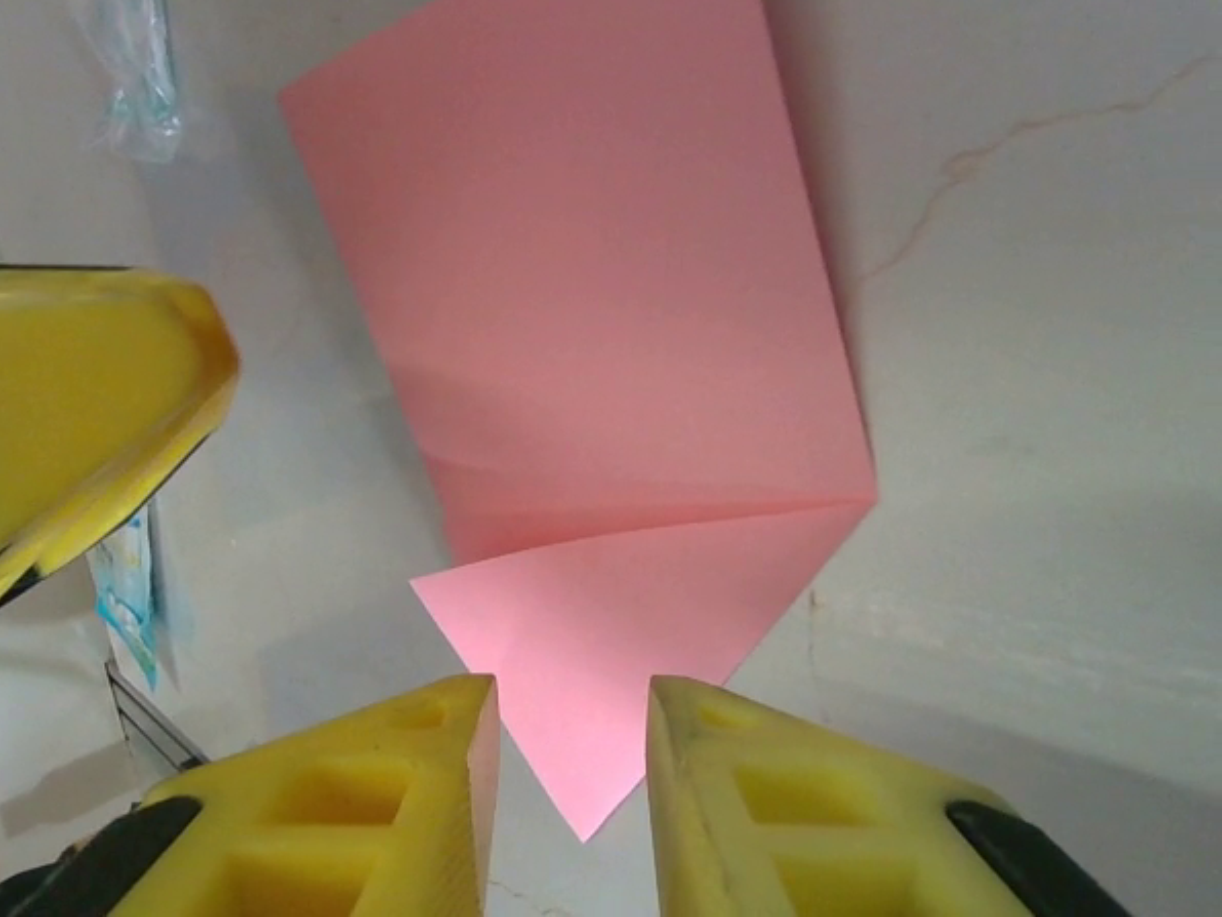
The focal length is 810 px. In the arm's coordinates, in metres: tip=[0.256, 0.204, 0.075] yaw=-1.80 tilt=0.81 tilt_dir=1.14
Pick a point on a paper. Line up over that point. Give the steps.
Paper: pixel (554, 163)
Spot straight below the gripper: (846, 540)
Error right in the picture ≈ -0.064 m
Error up in the picture ≈ 0.060 m
Picture right, in the arm's axes = (cos(yaw), sin(yaw)) = (cos(-1.80), sin(-1.80)) = (-0.227, -0.974)
Picture up, in the arm's axes = (-sin(yaw), cos(yaw)) = (0.974, -0.227)
Move = error right * picture right + error up * picture up = -0.064 * (-0.227, -0.974) + 0.060 * (0.974, -0.227) = (0.073, 0.049) m
Goal = tip + move = (0.256, 0.204) + (0.073, 0.049) = (0.329, 0.253) m
Distance to move = sqrt(0.073^2 + 0.049^2) = 0.088 m
Lined up before the move (within 0.02 m)? 0.088 >= 0.02, so no
